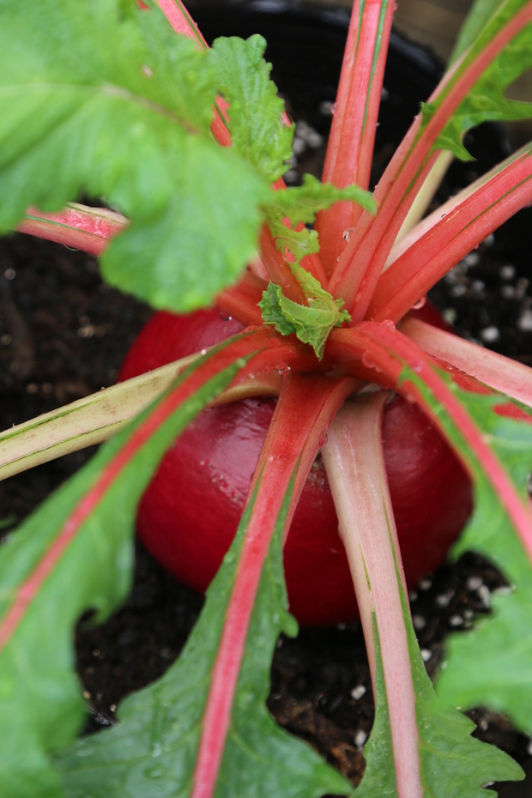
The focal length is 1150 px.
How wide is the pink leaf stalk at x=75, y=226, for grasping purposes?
Approximately 1.1 centimeters.
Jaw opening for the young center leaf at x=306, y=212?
That'd be about 1.3 centimeters.
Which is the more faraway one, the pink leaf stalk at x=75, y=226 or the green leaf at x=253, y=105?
That would be the pink leaf stalk.
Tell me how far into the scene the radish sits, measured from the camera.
Looks like 28.1 centimeters.
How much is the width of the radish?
9.1 centimeters or so.
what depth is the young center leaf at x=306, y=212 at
Estimated at 22.3 centimeters.
